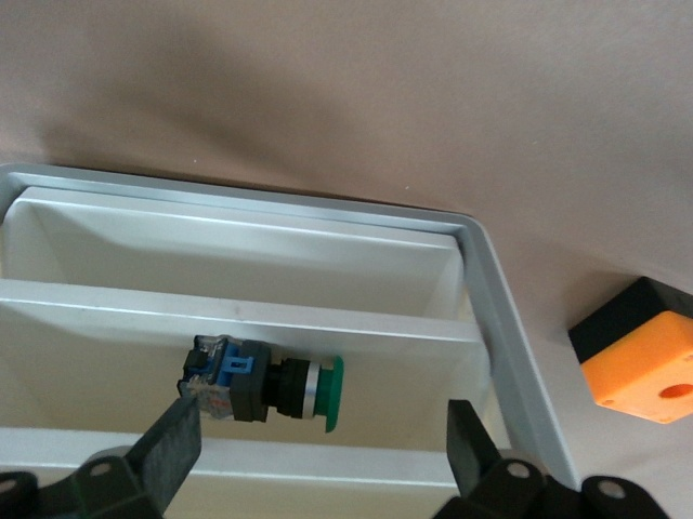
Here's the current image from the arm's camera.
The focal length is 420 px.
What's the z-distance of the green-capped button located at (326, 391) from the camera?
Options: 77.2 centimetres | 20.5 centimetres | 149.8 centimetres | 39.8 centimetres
20.5 centimetres
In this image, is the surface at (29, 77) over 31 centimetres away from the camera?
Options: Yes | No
No
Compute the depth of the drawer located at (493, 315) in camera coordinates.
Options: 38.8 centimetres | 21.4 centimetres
21.4 centimetres
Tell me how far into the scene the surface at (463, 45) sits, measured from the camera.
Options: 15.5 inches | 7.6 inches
7.6 inches
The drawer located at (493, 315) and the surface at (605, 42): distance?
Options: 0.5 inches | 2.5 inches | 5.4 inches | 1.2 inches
5.4 inches
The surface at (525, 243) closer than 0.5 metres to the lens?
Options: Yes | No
Yes
